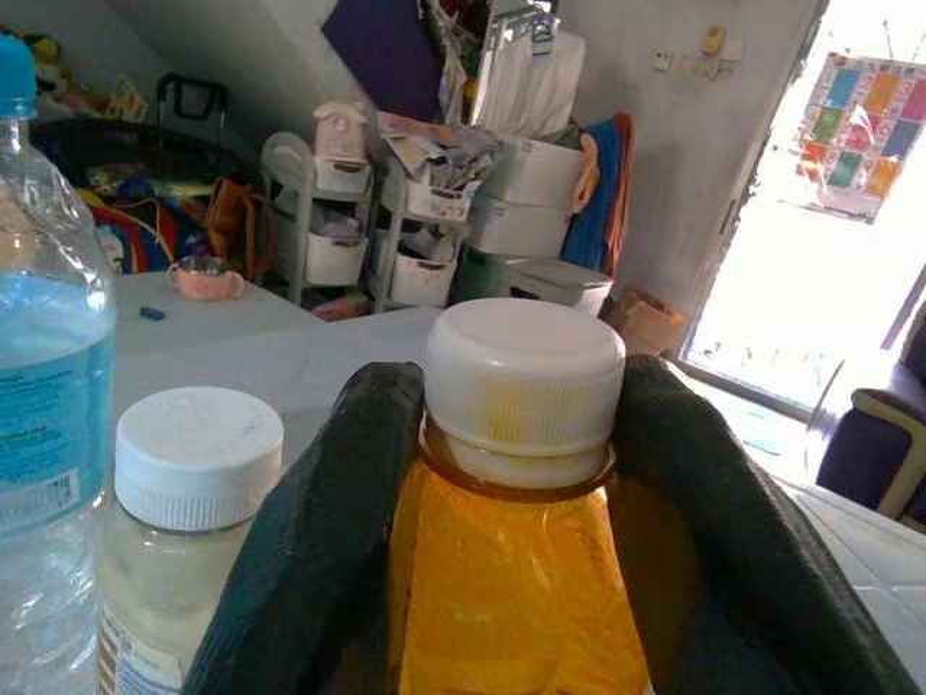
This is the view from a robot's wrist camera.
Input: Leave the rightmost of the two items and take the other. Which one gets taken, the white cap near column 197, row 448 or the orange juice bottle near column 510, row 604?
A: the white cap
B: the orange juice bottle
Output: A
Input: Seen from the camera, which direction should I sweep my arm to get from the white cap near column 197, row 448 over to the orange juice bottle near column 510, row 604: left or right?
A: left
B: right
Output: B
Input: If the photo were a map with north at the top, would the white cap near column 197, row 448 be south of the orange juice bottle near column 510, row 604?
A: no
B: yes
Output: A
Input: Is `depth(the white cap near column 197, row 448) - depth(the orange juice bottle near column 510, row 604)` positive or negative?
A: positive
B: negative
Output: A
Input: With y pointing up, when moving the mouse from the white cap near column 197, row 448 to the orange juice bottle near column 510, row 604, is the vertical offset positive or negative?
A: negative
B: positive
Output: A
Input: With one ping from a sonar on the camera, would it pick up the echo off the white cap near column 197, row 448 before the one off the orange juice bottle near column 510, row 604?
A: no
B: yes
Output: A
